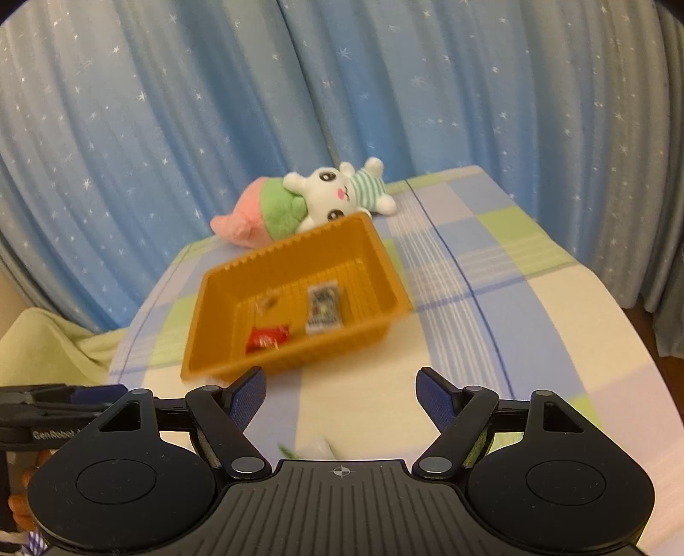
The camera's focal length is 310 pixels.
Q1. What's farther from the viewpoint: the checked tablecloth @ <535, 321> or the grey-white bar wrapper @ <324, 306>?
A1. The grey-white bar wrapper

Q2. What's farther from the viewpoint: the red snack packet @ <267, 338> or the pink-green plush @ <265, 210>?
A2. The pink-green plush

Q3. What's farther from the viewpoint: the white bunny plush @ <338, 193> or the orange plastic tray @ <214, 300>?
A3. The white bunny plush

Q4. What's farther from the viewpoint: the green-white wrapper @ <314, 449> or the spot at <192, 146>?
A4. The spot at <192, 146>

Q5. What's farther from the viewpoint: the spot at <507, 291> or the spot at <95, 155>?
A5. The spot at <95, 155>

Q6. What's farther from the viewpoint: the spot at <99, 160> or the spot at <378, 23>?
A6. The spot at <99, 160>

Q7. Tell me the distance from the viewpoint to the spot at <553, 253>.
A7. 374 mm

Q8. What is the distance between the camera and the spot at <447, 203>?
A8. 555 mm

